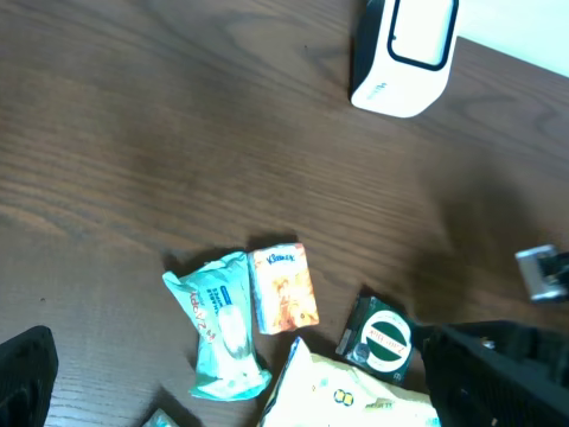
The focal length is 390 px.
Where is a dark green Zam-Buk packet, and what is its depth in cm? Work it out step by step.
Location: (373, 348)
Opposite edges: (347, 325), (411, 352)
Size in pixels = sqrt((411 - 347)^2 + (352 - 325)^2) = 69 px
Real size ≈ 6.4 cm
Depth = focal length * real size / size in pixels = 390 * 6.4 / 69 = 36.2 cm
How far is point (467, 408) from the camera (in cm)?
7.5
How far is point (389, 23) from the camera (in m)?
0.38
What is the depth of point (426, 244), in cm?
42.4
